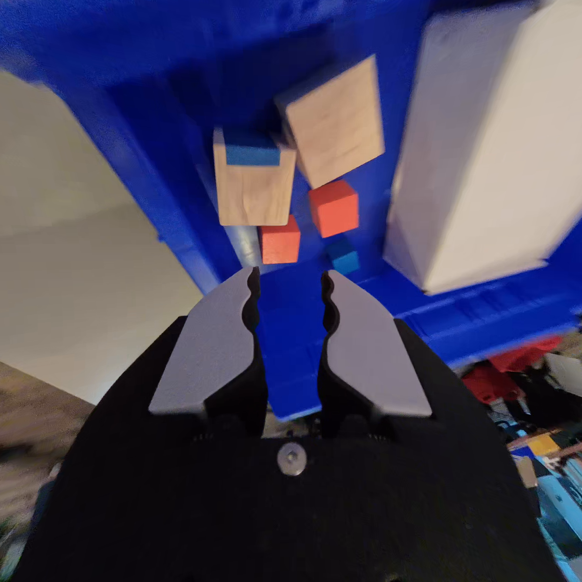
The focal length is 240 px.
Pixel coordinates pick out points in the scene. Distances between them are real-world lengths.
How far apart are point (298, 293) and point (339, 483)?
0.195 metres

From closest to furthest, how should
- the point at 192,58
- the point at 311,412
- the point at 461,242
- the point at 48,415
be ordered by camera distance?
1. the point at 192,58
2. the point at 461,242
3. the point at 311,412
4. the point at 48,415

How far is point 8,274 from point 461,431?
0.262m

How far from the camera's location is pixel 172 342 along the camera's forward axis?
0.080m

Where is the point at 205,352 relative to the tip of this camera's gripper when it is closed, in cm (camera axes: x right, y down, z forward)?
(-2.7, 3.0, -6.7)

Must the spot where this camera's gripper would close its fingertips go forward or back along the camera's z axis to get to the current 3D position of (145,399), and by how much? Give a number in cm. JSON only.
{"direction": "back", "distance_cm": 8.0}

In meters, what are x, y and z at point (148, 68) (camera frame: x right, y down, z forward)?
(-0.047, -0.073, 0.081)

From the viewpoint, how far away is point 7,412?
1.386 metres

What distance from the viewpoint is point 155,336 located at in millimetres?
240

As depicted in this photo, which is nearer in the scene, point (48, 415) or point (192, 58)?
point (192, 58)

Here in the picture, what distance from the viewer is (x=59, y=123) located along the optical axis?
0.122 m

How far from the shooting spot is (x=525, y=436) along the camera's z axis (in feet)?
6.913

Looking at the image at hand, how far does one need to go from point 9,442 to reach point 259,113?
2.583 metres

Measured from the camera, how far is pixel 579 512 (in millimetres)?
3543

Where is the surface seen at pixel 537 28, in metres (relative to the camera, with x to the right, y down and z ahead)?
(0.091, -0.098, 0.091)

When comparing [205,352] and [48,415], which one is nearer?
[205,352]

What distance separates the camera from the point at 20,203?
0.463ft

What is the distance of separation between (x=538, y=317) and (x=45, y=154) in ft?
1.143

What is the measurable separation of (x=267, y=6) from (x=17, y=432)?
2.476m

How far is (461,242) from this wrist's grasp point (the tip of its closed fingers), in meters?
0.119

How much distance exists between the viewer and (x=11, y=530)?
2540mm

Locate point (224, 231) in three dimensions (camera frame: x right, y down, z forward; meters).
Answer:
(-0.049, -0.043, 0.179)

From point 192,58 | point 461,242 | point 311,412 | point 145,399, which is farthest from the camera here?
point 311,412

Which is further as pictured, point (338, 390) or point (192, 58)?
point (192, 58)

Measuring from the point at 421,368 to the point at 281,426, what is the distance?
357.2 centimetres

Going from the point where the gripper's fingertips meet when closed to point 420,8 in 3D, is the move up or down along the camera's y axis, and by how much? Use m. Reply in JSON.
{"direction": "up", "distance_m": 0.127}

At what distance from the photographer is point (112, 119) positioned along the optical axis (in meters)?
0.088
